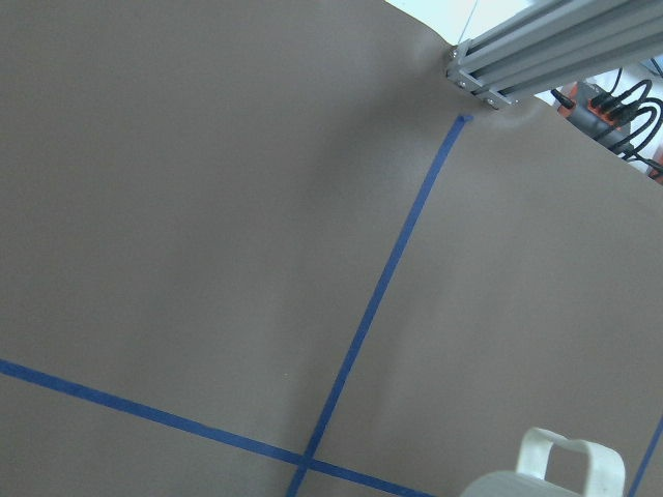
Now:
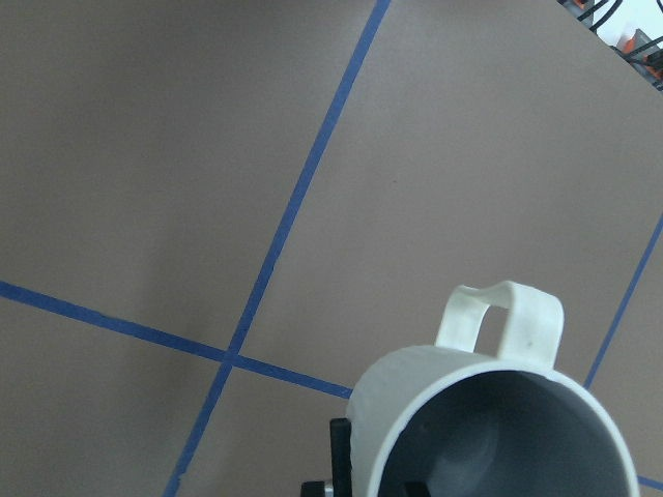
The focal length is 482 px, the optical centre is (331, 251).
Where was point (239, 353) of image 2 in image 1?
[313, 457]
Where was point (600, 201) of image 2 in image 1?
[641, 311]
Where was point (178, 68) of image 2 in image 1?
[272, 222]
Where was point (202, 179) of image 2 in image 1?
[288, 310]
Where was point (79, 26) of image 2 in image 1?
[198, 195]
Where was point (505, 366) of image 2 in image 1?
out of view
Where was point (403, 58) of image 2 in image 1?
[457, 199]
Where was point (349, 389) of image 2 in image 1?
[409, 489]
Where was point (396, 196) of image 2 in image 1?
[451, 315]
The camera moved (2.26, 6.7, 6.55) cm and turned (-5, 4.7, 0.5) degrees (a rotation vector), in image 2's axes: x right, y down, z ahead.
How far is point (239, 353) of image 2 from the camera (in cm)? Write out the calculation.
Same point in image 1: (313, 457)
Lens distortion: small
With the camera's turn undone = (313, 457) rotated by (5, -4.7, -0.5) degrees = (276, 410)
Parallax in y = 410 − 353 = 57 px
Pixels from centre = 410 − 251 = 159 px
Depth = (focal length × move down − pixels from centre × move ahead) ÷ parallax = (482 × 6.7 − 159 × 6.55) ÷ 57 = (3229.4 − 1041.45) ÷ 57 = 2187.95 ÷ 57 = 38.4 cm
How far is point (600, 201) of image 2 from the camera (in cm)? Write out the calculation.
Same point in image 1: (641, 311)
Lens distortion: small
With the camera's turn undone = (641, 311) rotated by (5, -4.7, -0.5) degrees = (586, 264)
Parallax in y = 264 − 201 = 63 px
Pixels from centre = 264 − 251 = 13 px
Depth = (focal length × move down − pixels from centre × move ahead) ÷ parallax = (482 × 6.7 − 13 × 6.55) ÷ 63 = (3229.4 − 85.15) ÷ 63 = 3144.25 ÷ 63 = 49.9 cm
